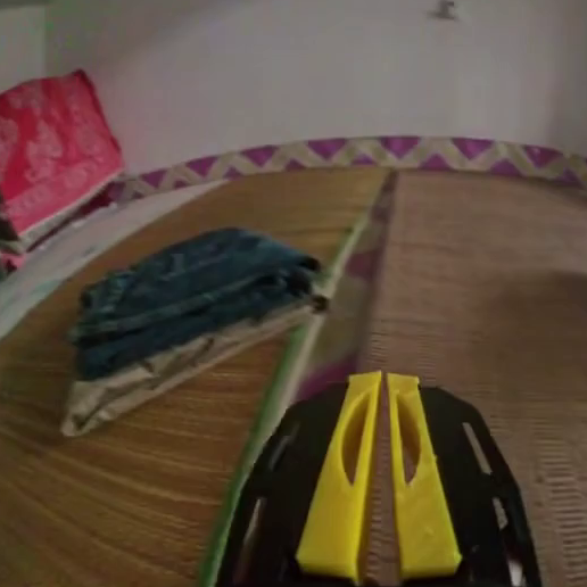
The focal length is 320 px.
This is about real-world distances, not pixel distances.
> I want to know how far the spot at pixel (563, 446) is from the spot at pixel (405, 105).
211.8 cm.
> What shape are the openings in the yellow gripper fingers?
Elongated and rounded
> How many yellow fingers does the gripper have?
The gripper has two yellow fingers.
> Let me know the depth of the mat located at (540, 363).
38.1 cm.
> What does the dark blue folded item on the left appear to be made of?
Fabric, possibly denim
